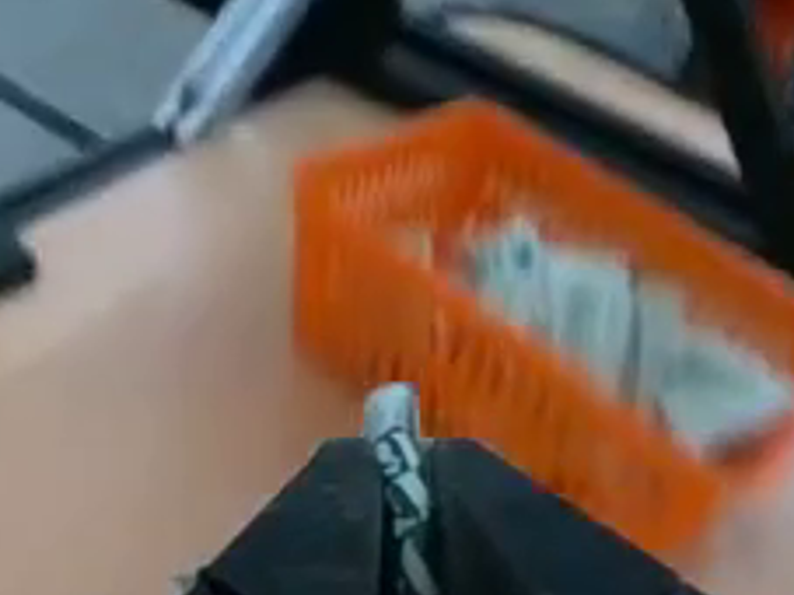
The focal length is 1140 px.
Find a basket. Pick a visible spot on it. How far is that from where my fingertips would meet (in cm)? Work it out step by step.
Where the fingertips would meet: at (395, 484), depth: about 10.9 cm
Basket: at (561, 358), depth: about 28.8 cm
Ahead = object depth - fingertip depth = 28.8 - 10.9 = 17.9 cm
Right of the fingertips: about 6.0 cm
Down from the fingertips: about -0.1 cm
Straight-line distance = sqrt(ahead^2 + right^2 + down^2) = sqrt(17.9^2 + 6.0^2 + (-0.1)^2) = 18.9 cm
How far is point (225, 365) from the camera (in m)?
0.34
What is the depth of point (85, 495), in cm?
28.2
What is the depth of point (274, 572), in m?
0.08
